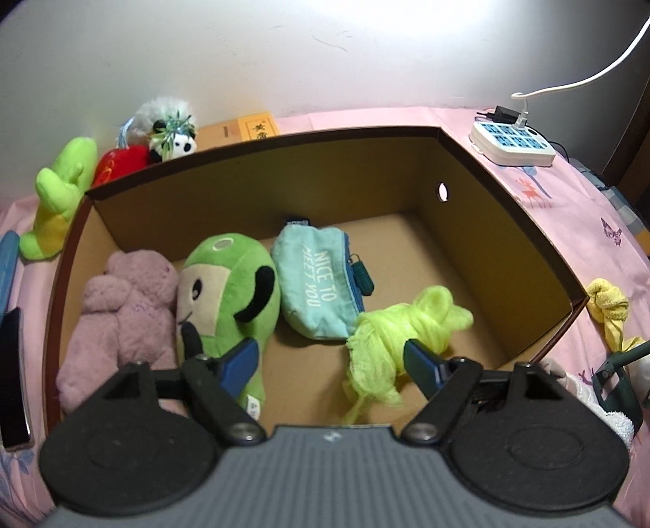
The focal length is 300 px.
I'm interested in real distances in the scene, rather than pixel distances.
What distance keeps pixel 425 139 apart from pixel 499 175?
0.23 metres

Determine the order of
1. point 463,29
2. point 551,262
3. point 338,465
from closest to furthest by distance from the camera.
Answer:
point 338,465 → point 551,262 → point 463,29

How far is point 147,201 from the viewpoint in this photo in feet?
0.69

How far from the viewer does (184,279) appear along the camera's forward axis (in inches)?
7.45

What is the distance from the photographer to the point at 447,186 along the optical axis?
0.27 metres

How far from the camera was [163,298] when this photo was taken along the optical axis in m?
0.20

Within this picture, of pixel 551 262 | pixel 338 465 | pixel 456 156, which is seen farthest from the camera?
pixel 456 156

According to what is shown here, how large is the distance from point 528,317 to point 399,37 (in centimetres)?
47.4

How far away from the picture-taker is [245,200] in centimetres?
25.2

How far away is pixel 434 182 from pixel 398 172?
0.04 m

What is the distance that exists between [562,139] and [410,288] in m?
0.96

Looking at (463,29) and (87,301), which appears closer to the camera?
(87,301)

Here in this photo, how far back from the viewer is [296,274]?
0.790ft

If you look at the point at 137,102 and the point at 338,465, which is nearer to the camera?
the point at 338,465

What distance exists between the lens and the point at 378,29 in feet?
1.23

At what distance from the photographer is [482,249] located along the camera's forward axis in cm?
24.7

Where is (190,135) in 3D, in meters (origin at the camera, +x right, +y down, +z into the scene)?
(-0.202, -0.186, 0.358)

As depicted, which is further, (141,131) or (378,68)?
(378,68)

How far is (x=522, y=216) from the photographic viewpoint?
19.3cm

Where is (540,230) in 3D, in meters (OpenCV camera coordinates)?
(0.146, -0.027, 0.178)

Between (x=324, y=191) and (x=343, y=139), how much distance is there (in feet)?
0.18

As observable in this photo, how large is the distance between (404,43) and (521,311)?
0.47 meters

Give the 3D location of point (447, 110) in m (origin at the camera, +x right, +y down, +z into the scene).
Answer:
(0.227, -0.323, 0.524)
